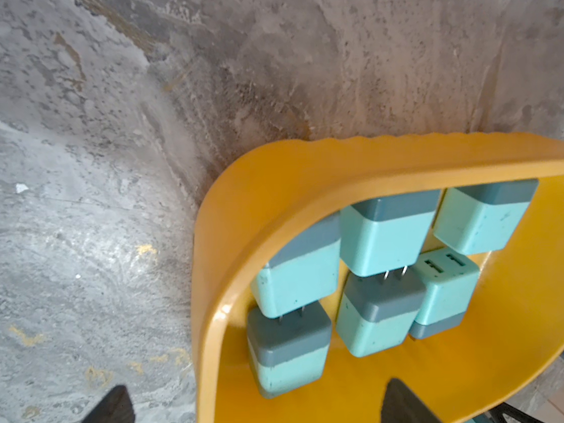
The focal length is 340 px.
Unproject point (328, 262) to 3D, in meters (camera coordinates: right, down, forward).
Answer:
(0.019, 0.020, 0.148)

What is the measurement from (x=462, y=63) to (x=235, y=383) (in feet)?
0.635

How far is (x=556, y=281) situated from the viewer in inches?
8.81

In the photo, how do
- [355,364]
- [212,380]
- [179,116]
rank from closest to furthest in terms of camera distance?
[212,380] → [179,116] → [355,364]

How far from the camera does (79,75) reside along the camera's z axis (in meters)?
0.105

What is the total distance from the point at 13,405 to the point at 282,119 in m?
0.177

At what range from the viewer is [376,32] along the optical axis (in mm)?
144

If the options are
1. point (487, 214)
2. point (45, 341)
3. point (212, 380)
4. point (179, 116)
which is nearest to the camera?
point (212, 380)

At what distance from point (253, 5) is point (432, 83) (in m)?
0.098

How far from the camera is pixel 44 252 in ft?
0.417

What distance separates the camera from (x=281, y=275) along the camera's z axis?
0.141 metres

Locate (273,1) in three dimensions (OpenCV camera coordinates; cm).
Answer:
(-0.4, -7.1, 12.0)

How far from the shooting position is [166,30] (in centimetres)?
11.0

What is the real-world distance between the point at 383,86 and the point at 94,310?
0.533 ft

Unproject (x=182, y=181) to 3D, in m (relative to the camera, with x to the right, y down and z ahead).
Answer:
(-0.042, -0.012, 0.138)

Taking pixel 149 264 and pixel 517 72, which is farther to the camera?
pixel 517 72

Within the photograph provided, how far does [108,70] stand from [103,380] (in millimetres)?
144

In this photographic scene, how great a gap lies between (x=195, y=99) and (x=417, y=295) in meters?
0.154

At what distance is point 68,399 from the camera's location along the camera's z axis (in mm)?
166

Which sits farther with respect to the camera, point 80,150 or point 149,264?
point 149,264

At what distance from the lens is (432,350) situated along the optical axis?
9.49 inches

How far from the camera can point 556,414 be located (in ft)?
2.140

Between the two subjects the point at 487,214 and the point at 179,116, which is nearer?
the point at 179,116
